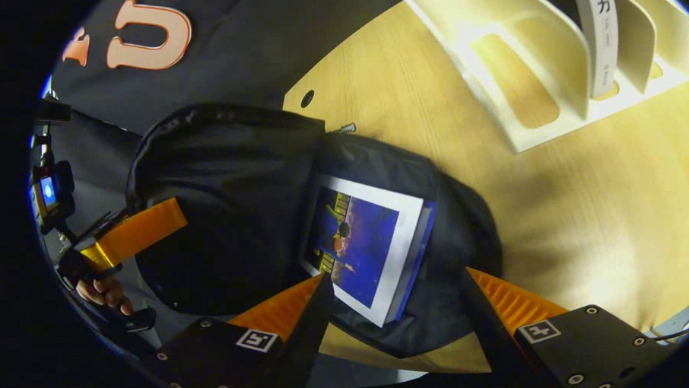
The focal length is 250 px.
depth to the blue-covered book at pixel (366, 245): 278 millimeters
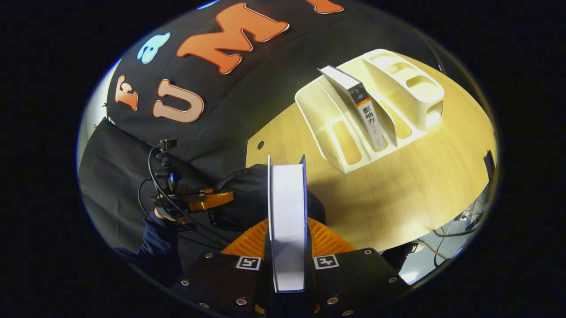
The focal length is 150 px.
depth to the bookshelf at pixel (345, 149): 392 millimeters
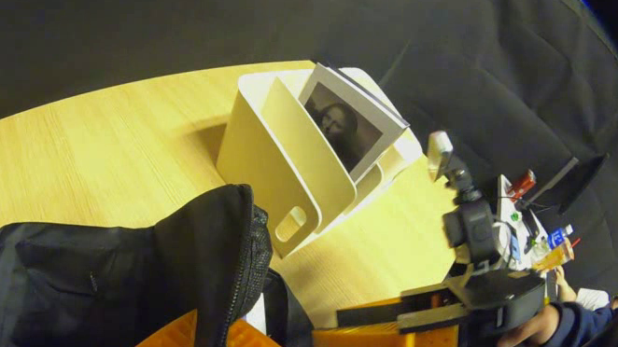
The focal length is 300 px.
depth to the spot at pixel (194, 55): 616 millimeters
